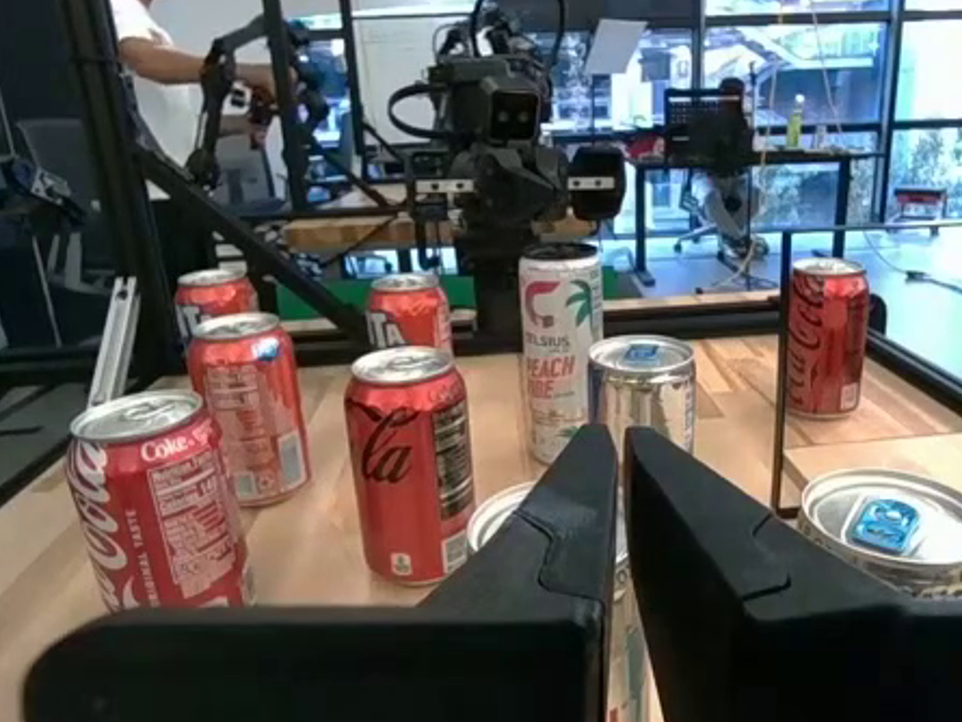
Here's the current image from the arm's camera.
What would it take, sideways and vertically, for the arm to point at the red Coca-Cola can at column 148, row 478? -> Left: 19.2 centimeters, down: 10.4 centimeters.
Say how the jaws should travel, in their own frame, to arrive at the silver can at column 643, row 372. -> Right: 2.4 centimeters, down: 6.8 centimeters, forward: 19.8 centimeters.
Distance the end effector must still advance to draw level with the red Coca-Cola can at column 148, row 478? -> 16.6 centimeters.
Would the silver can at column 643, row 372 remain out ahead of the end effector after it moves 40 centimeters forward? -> No.
